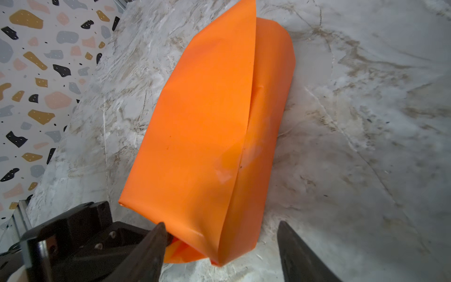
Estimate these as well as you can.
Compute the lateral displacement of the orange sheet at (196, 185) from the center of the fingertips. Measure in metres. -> 0.02 metres to the left, roughly.
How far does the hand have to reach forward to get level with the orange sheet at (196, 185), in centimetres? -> Still 3 centimetres.
